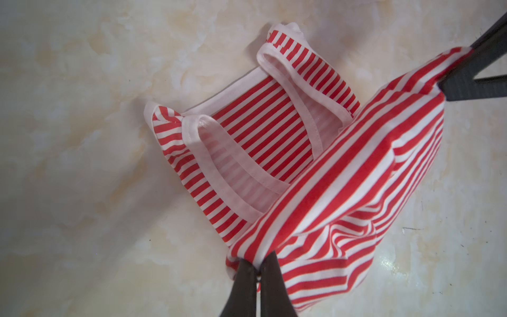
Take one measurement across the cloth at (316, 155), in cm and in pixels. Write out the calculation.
True span ≈ 19.7 cm
Edge pixels: (209, 221), (437, 81)
Span in pixels = √((437 - 209)² + (221 - 81)²) = 268 px
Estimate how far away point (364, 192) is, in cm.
9.1
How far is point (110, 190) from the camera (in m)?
0.14
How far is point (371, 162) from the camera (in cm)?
9.3
